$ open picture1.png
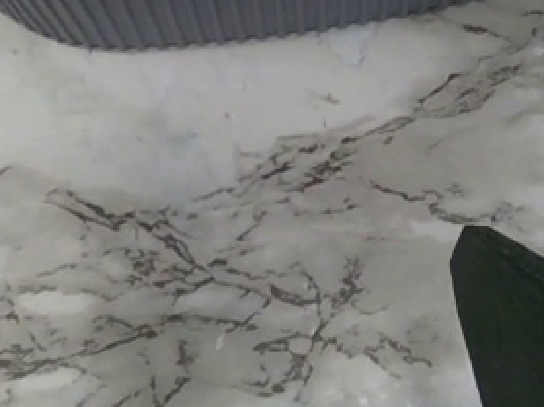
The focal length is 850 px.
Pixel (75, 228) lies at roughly 21 cm from the camera.
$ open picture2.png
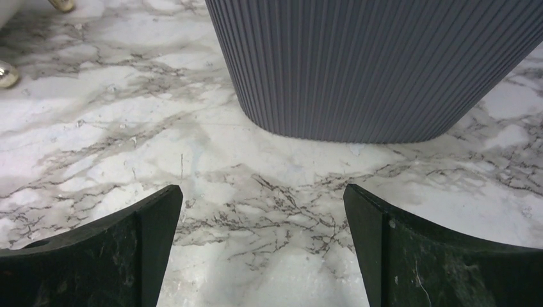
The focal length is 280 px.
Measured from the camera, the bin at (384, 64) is 15 cm away.
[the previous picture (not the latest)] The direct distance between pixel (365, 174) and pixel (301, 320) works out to 4 cm.
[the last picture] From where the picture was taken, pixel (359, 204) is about 12 cm away.
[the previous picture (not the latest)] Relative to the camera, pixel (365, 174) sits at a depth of 21 cm.
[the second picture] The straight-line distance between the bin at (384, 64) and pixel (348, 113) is 5 cm.
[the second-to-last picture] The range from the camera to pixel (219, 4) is 20 cm.
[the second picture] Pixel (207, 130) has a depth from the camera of 24 cm.
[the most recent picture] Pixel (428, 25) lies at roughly 12 cm from the camera.
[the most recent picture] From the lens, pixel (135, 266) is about 10 cm away.
